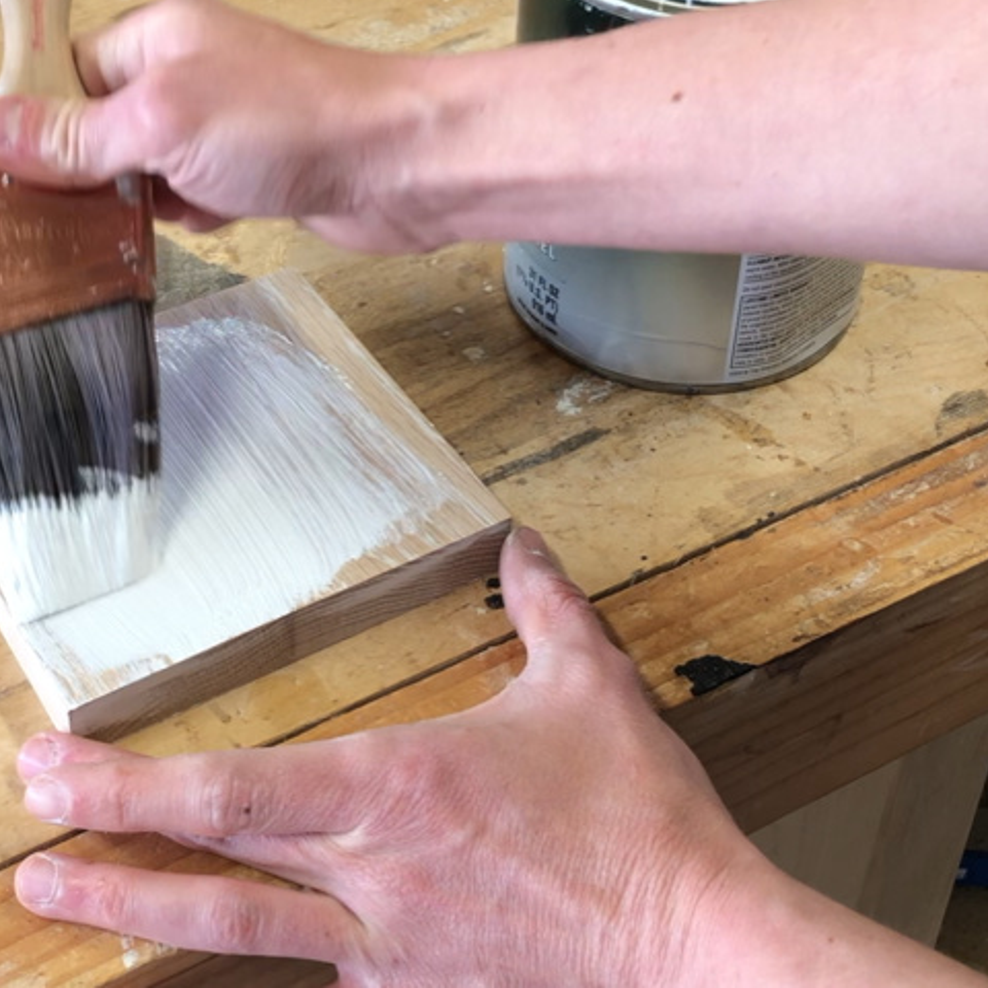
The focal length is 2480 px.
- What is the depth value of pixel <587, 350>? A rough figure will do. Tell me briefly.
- It's 32 in away.
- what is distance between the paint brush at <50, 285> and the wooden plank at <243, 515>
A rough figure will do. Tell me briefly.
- Roughly 4 in.
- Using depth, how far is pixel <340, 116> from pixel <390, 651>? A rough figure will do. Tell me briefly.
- 6 in
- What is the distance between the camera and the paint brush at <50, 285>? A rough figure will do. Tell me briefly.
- 28 in or so.
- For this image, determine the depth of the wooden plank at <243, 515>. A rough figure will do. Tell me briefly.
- Approximately 30 in.
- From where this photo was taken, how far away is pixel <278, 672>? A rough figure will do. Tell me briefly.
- Pixel <278, 672> sits about 29 in away.
